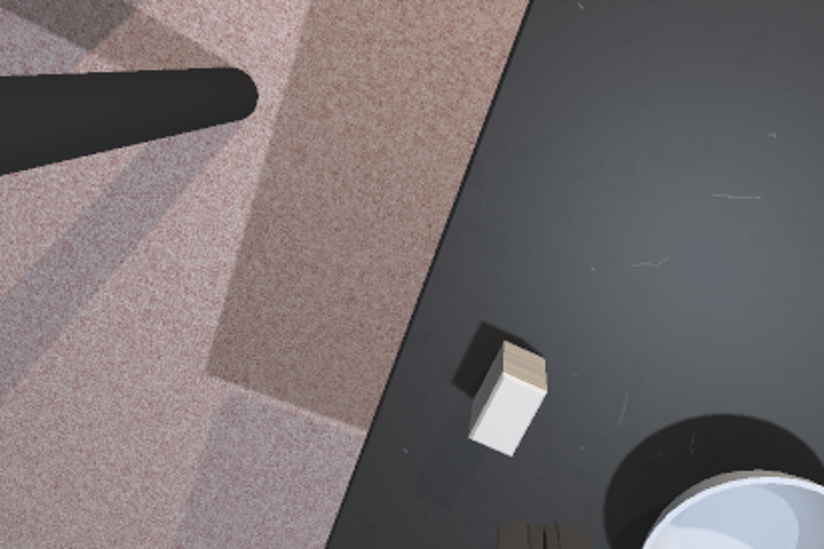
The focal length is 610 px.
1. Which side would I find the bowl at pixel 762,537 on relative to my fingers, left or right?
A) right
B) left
A)
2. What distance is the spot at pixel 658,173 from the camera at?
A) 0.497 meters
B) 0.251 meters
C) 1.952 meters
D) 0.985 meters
B)
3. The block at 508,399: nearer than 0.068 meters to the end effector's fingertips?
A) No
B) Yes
A)
